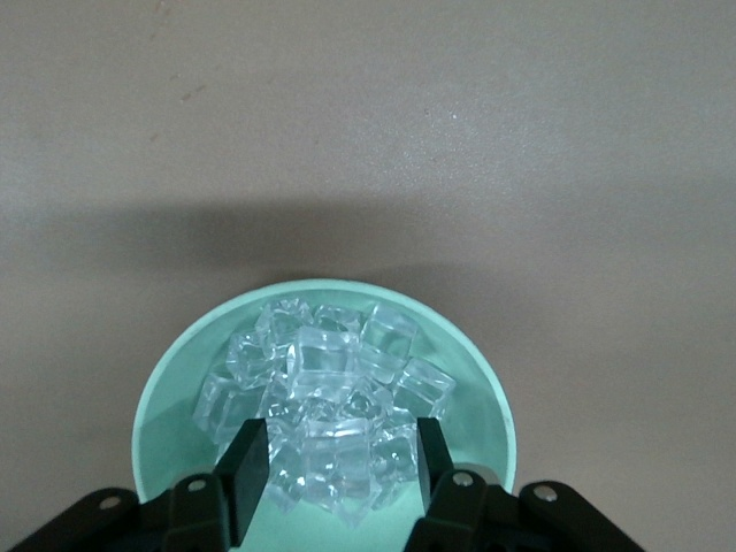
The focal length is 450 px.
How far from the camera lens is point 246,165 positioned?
18.8 centimetres

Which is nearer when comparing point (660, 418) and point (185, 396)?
point (185, 396)

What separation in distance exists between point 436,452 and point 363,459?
0.214ft

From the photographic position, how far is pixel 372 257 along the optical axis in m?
0.20

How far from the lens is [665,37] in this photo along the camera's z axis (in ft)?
0.59

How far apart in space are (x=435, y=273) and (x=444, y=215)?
0.03 m

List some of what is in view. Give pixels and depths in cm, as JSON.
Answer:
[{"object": "ice", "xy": [328, 407], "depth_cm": 18.1}]

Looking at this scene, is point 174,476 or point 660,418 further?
point 660,418

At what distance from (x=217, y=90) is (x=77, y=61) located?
5.7 centimetres

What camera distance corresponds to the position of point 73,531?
0.10 meters

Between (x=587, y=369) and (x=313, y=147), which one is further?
(x=587, y=369)

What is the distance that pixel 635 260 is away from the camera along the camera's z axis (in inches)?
7.81

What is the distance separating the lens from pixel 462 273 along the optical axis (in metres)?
0.20

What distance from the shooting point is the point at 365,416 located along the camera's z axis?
0.18 meters

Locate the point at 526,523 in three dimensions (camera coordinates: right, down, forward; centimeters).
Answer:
(3.6, 5.7, 10.3)

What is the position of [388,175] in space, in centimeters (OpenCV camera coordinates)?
(0.7, -4.4, 19.0)

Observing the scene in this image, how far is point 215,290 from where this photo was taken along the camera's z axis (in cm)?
20.1

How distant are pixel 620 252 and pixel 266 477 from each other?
0.572 ft
